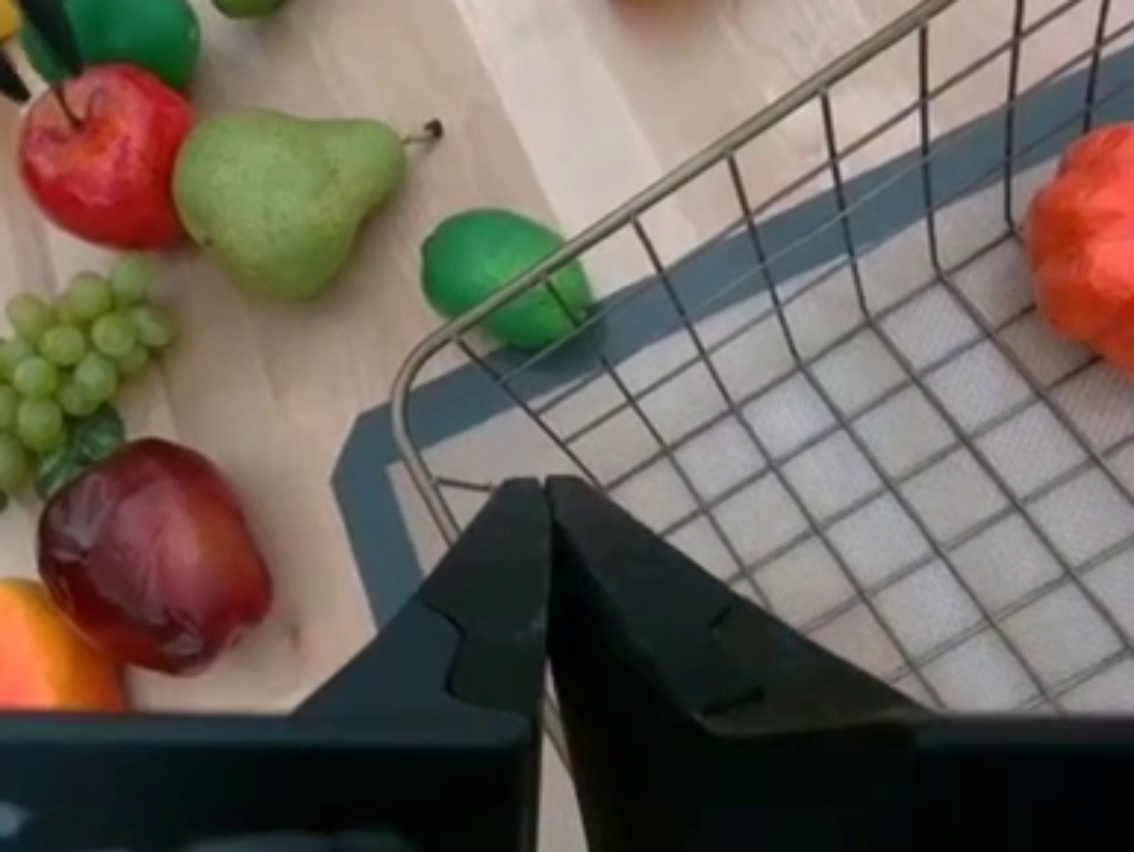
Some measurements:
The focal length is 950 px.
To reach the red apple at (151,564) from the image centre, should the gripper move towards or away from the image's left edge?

Towards.

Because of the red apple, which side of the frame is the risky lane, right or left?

Left.

